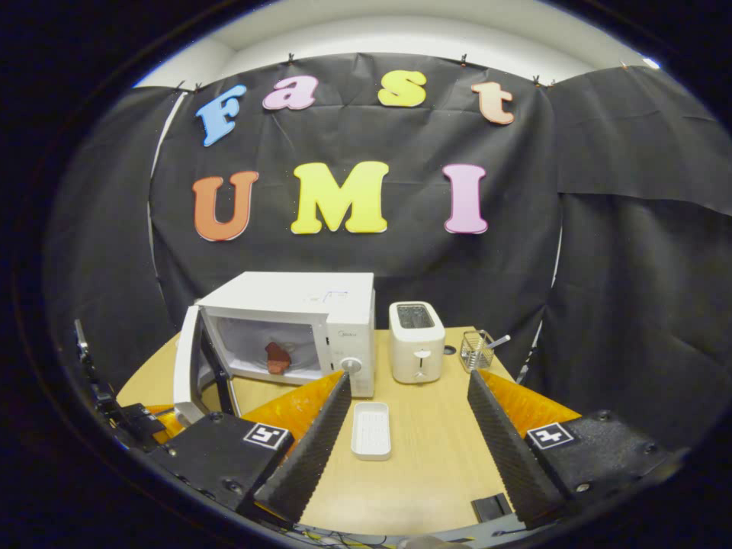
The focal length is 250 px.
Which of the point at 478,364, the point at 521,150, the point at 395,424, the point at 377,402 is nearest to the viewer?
the point at 395,424

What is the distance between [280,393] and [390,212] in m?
0.751

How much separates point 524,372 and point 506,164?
1.173 metres

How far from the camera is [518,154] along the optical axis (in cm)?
70.9

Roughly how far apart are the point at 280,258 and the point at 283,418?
2.865 feet

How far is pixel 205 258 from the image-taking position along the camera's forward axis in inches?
34.17

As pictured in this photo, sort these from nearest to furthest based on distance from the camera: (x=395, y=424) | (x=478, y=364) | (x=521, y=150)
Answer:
(x=395, y=424)
(x=478, y=364)
(x=521, y=150)

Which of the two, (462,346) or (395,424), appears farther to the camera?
(462,346)

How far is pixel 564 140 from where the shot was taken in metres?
0.586

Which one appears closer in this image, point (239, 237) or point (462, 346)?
point (462, 346)

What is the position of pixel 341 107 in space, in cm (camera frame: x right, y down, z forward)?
(-13.1, -76.3, 75.8)

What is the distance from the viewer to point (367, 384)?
0.478 m

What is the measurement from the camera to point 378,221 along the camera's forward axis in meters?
0.874

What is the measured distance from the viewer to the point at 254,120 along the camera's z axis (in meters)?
0.748

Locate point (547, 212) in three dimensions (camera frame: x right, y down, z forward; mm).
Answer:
(711, -295, 744)

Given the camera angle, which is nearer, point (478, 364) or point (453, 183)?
point (478, 364)

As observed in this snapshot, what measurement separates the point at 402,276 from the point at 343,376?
2.529ft

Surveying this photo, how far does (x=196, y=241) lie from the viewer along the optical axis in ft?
2.797

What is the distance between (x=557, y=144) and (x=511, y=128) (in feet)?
0.736

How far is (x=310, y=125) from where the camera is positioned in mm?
785

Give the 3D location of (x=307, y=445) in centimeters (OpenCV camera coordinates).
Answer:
(-2.6, 7.4, 7.0)

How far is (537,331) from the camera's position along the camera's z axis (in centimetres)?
91.2

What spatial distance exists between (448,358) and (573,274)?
0.623 m
